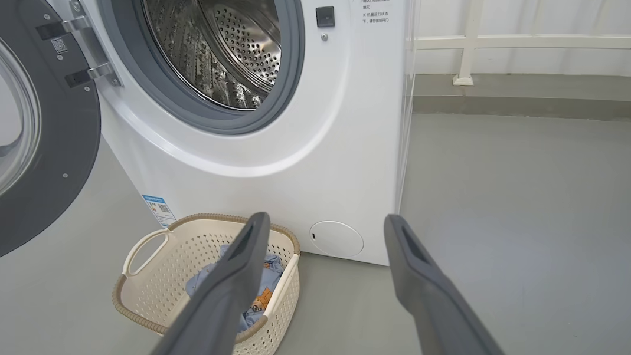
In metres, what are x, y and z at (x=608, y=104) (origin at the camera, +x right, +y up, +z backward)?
(0.938, 0.236, -0.892)

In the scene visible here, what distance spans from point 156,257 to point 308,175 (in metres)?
0.324

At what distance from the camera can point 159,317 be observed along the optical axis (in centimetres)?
53.1

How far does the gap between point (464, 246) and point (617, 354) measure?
0.886 feet

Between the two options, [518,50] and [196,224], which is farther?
[518,50]

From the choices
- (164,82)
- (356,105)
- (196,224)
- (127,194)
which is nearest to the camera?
(356,105)

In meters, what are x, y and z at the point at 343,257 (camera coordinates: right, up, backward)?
(0.056, -0.161, -0.585)

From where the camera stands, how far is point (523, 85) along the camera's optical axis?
1.036 m

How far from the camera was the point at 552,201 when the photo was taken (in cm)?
67.3

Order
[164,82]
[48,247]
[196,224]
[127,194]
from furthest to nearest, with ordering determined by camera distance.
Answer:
[127,194] → [48,247] → [196,224] → [164,82]

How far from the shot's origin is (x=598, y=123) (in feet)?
2.995

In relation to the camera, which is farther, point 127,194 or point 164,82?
point 127,194

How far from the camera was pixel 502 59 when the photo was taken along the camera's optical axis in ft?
3.621

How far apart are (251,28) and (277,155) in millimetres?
295

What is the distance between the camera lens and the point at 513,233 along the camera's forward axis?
0.618 meters

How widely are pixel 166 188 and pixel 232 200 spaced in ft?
0.554

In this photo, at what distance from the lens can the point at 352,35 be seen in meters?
0.328

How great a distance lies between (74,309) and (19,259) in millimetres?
306

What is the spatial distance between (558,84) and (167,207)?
132.0cm

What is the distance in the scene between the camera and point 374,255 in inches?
21.70

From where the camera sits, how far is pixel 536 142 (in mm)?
871

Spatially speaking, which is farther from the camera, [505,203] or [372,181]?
[505,203]

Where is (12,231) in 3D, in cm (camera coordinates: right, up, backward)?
(-45.5, -8.1, -42.2)
